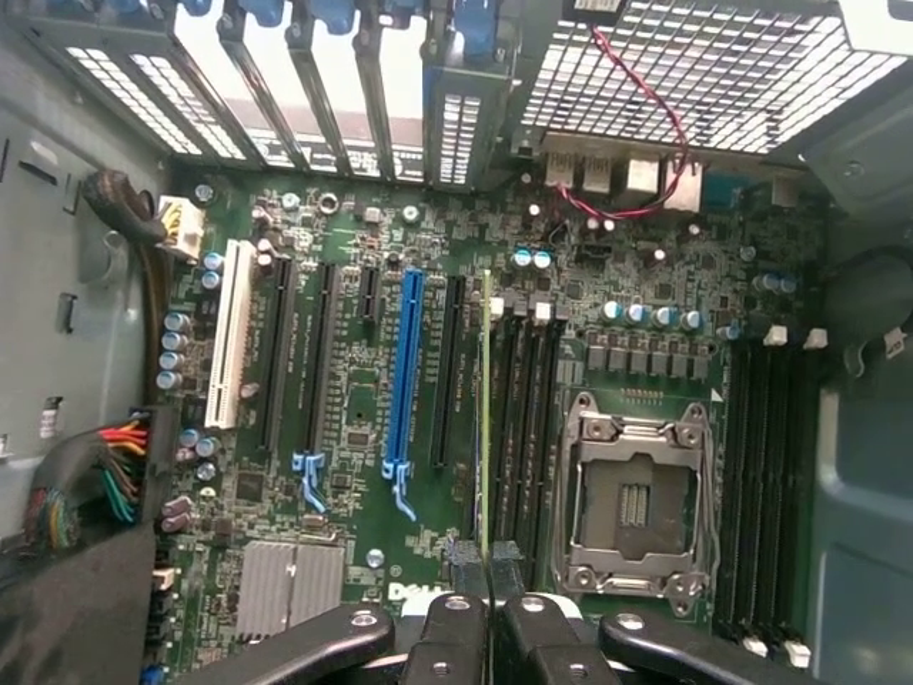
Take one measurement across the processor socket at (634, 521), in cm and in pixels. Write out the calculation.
Actual size ~ 8.4 cm
Opposite edges: (627, 594), (645, 418)
Size in pixels = sqrt((645 - 627)**2 + (594 - 418)**2) = 177 px
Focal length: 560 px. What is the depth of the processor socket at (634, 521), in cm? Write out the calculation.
Depth = focal length * actual size / size in pixels = 560 * 8.4 / 177 = 26.6 cm
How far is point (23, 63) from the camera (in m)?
0.174
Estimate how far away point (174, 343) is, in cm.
25.7
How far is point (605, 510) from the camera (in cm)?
26.9
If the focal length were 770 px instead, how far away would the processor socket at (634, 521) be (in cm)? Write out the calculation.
Depth = focal length * actual size / size in pixels = 770 * 8.4 / 177 = 36.5 cm
